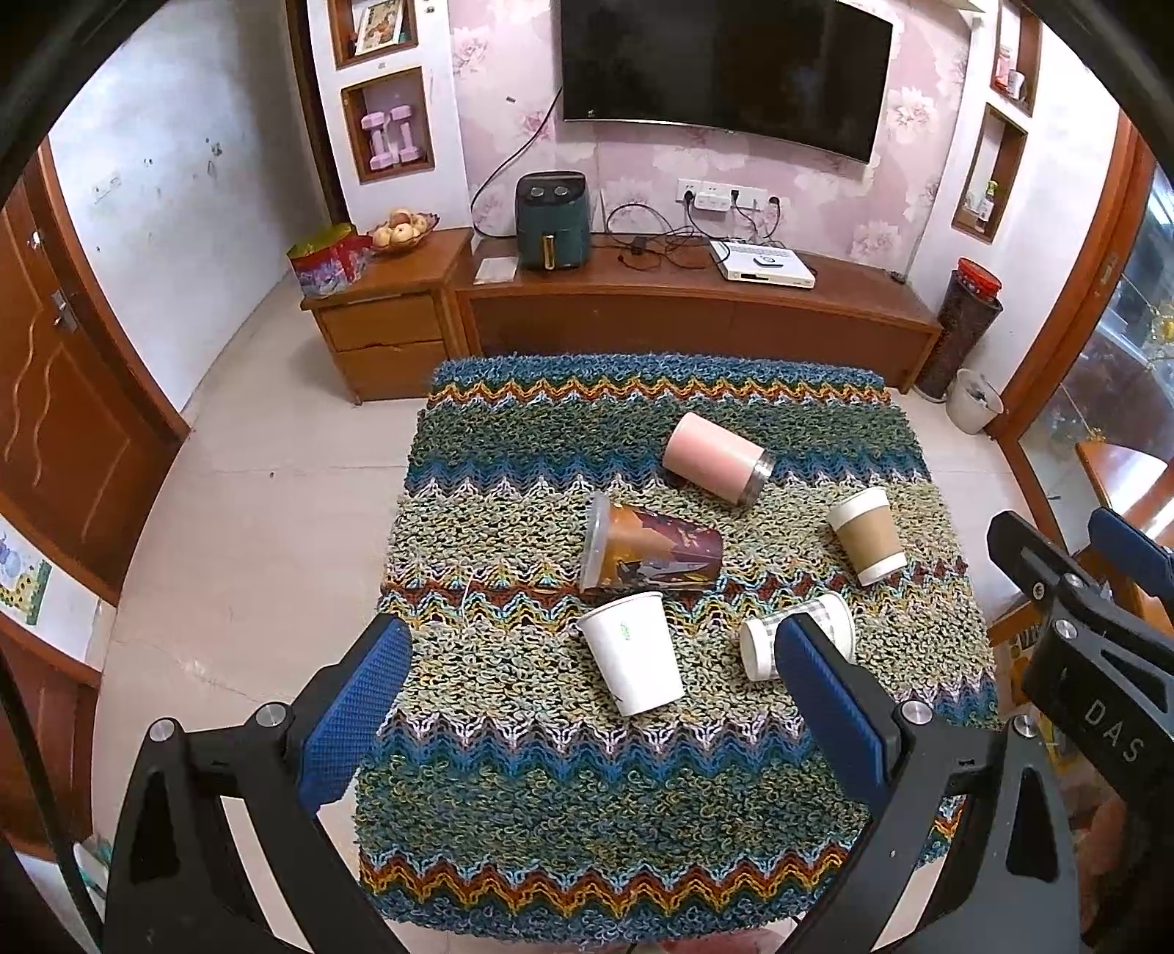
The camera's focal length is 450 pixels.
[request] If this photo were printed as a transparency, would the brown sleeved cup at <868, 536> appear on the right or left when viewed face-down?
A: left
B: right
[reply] A
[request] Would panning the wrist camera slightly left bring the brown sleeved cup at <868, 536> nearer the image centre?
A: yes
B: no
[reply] B
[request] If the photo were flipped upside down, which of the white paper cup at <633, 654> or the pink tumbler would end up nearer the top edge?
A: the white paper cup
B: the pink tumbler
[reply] A
